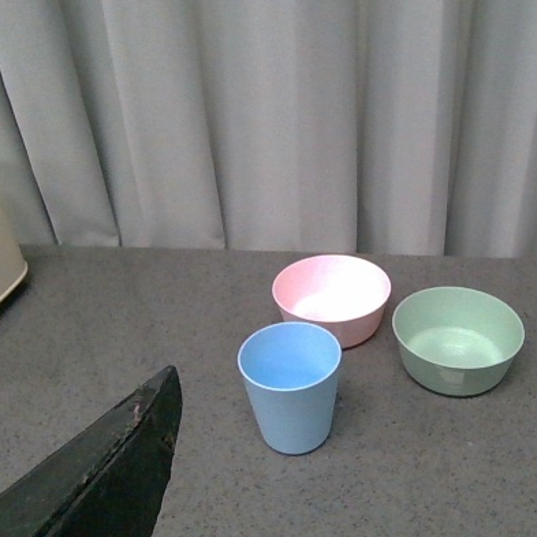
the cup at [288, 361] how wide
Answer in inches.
2.6 inches.
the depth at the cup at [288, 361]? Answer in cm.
45.2 centimeters.
